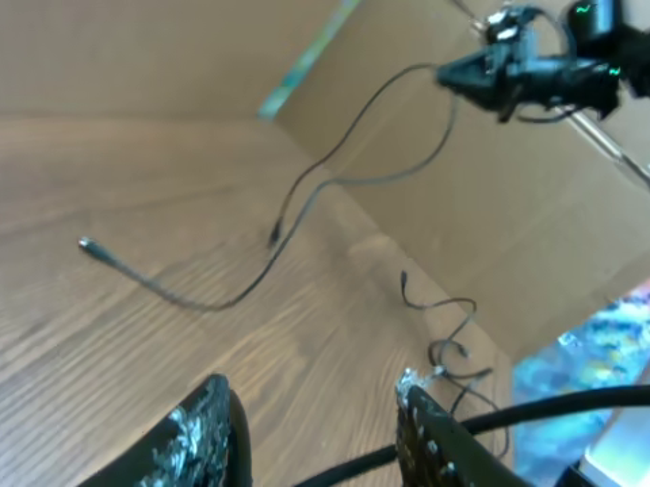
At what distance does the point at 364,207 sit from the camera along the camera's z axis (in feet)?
3.40

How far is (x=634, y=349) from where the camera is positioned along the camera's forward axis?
35.39 inches

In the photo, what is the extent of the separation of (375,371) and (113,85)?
0.54 m

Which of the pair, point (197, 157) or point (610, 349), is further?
point (610, 349)

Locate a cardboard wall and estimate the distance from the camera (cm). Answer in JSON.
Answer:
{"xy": [466, 232], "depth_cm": 96.2}

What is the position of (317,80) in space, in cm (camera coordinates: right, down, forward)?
(-1.8, -37.3, 100.6)

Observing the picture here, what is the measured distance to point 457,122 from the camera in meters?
0.92

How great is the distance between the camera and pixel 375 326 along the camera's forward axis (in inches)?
27.73

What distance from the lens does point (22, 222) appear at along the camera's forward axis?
41.2cm

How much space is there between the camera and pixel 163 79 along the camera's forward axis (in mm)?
660

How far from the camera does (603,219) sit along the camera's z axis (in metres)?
0.86

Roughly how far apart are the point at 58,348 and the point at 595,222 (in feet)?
3.00

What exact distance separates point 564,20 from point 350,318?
1.592 ft

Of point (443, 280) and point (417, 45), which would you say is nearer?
point (417, 45)

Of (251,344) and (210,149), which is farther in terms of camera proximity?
(210,149)

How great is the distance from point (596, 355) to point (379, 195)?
57.2 centimetres

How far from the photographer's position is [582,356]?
940mm

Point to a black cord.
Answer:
(534, 405)

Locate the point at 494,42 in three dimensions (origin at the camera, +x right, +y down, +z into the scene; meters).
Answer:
(0.215, -0.255, 0.559)
